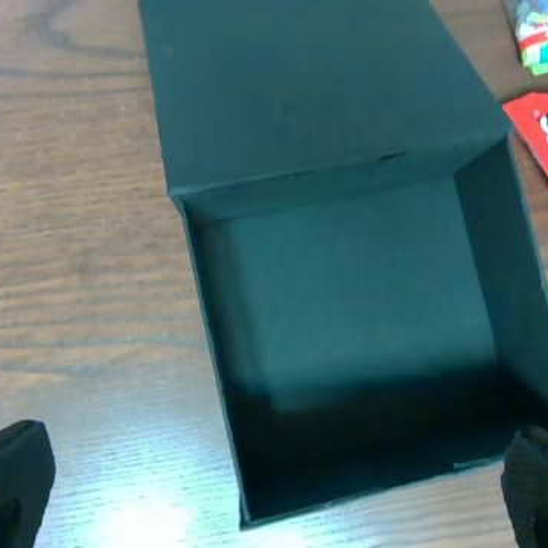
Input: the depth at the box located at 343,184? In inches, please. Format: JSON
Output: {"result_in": 13}
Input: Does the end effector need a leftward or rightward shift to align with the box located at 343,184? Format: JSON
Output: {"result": "right"}
